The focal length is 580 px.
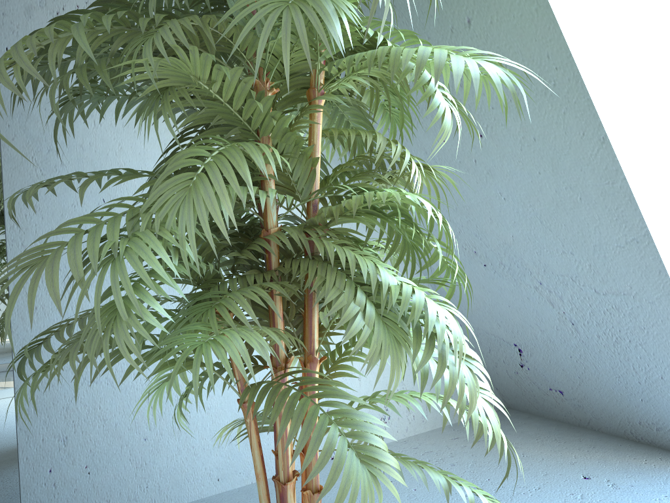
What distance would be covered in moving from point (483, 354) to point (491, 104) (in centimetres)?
144

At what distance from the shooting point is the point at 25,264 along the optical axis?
0.74m

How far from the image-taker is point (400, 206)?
3.43ft

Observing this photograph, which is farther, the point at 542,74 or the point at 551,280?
the point at 551,280

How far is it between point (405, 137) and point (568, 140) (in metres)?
0.63

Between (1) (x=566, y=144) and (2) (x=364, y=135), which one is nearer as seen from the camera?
(2) (x=364, y=135)

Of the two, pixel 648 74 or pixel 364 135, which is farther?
pixel 648 74

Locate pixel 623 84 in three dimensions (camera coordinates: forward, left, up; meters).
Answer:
(1.64, -0.82, 0.47)

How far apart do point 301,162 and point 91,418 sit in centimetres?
133

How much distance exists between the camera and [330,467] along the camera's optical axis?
7.65ft

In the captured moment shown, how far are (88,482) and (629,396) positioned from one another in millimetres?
2017

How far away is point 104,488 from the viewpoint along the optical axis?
6.29ft

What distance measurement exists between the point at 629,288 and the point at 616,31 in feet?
2.67

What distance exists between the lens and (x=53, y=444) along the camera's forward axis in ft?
6.02

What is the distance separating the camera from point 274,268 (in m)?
1.03

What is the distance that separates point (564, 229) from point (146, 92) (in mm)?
1501

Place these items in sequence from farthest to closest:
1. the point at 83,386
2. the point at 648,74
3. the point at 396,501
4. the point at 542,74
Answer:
the point at 396,501 > the point at 83,386 > the point at 648,74 > the point at 542,74

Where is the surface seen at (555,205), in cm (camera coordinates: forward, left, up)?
(189, -72, 15)

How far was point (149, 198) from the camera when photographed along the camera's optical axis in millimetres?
809

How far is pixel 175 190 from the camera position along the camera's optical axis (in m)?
0.80

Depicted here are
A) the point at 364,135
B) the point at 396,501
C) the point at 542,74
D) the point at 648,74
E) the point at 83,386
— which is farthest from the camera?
the point at 396,501

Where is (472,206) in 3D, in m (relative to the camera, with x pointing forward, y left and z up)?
(2.16, -0.51, 0.17)

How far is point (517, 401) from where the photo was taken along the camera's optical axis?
9.57 feet
